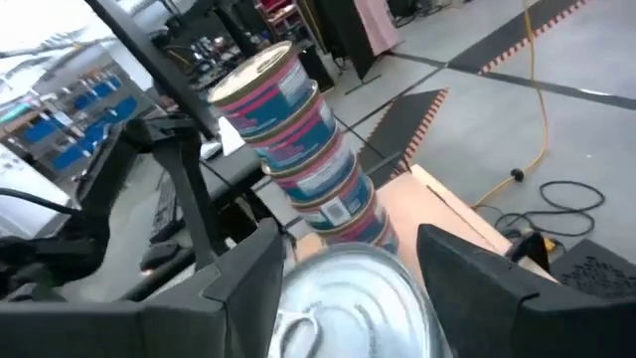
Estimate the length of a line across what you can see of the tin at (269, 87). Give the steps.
True size ~ 7.7 cm
Endpoints: (227, 118), (301, 64)
Apparent size = sqrt((301 - 227)**2 + (118 - 64)**2) = 92 px
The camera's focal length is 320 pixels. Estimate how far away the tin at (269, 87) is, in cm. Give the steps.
Depth = focal length * true size / apparent size = 320 * 7.7 / 92 = 26.8 cm
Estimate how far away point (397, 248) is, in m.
0.372
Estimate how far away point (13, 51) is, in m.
3.741
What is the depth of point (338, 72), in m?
3.923
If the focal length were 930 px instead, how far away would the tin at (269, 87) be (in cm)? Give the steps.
Depth = focal length * true size / apparent size = 930 * 7.7 / 92 = 77.8 cm
